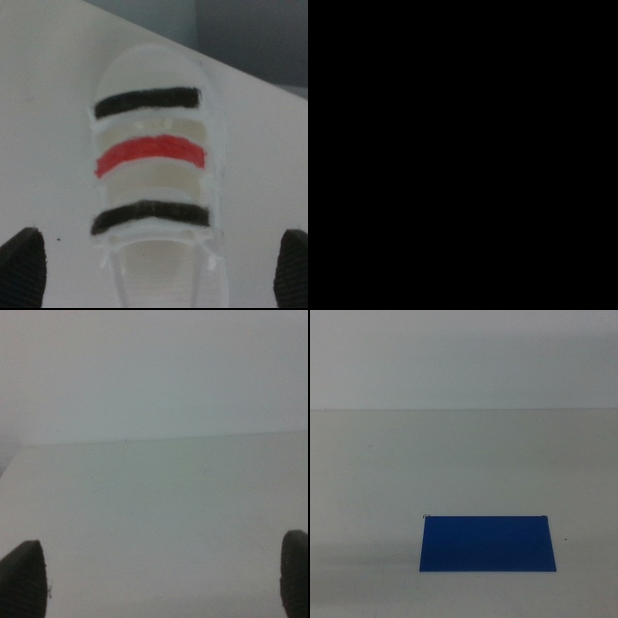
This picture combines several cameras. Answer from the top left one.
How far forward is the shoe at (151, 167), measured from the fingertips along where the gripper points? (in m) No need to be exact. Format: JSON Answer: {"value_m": 0.05}
